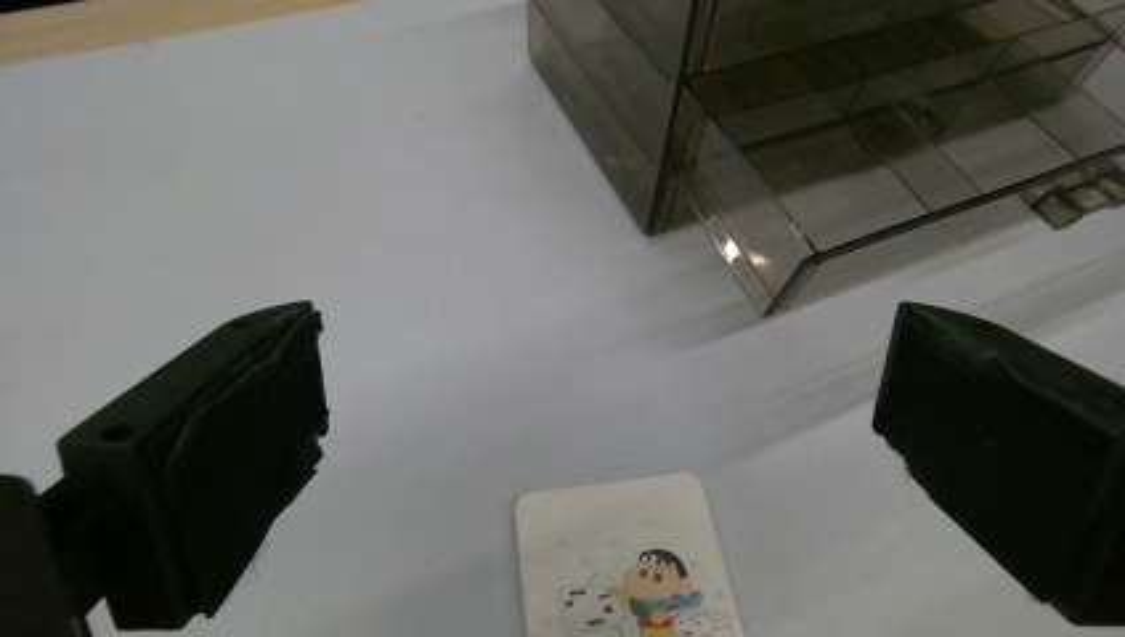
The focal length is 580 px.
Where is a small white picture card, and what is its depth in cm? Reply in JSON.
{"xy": [622, 571], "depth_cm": 16.0}
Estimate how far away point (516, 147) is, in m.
0.260
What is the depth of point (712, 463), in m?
0.183
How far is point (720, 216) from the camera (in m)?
0.187
